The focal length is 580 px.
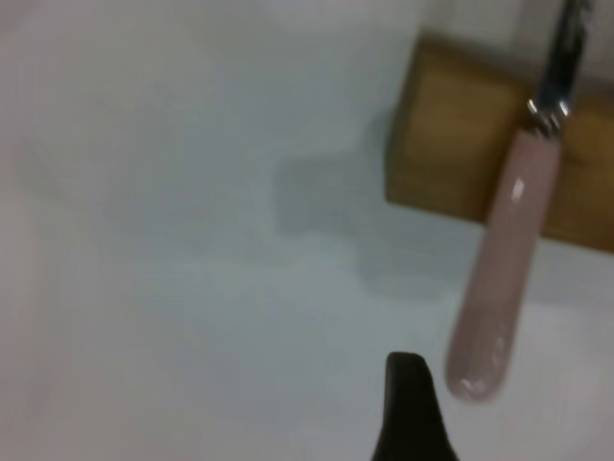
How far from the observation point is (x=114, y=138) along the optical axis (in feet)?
0.585

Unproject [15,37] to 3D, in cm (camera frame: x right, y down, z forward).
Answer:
(-8.1, -5.6, 16.7)

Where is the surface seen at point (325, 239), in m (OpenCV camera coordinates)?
(0.008, 0.001, 0.187)

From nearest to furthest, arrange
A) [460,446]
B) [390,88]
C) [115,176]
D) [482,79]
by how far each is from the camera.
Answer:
[482,79]
[390,88]
[115,176]
[460,446]

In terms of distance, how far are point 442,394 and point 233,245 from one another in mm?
93

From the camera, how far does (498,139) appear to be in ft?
0.451

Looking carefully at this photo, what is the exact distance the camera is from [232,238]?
0.190 meters

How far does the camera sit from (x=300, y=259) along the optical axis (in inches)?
7.52

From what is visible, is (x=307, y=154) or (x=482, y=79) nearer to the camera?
(x=482, y=79)

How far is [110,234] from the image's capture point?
0.195 m

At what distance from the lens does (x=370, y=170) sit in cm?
17.4

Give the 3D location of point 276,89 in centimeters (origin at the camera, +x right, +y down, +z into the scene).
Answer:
(-0.7, -4.1, 16.6)

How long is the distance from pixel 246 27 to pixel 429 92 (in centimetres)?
5.4

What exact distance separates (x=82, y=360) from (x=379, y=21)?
16.2cm

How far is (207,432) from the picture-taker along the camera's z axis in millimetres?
234

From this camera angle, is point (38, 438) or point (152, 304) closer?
point (152, 304)

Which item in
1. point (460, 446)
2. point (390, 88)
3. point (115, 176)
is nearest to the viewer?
point (390, 88)

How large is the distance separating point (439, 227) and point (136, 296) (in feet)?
0.349

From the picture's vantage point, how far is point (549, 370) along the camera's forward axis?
200mm

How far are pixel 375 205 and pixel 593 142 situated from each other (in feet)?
0.207

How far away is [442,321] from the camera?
0.196 metres

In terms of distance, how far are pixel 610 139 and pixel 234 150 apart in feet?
0.327
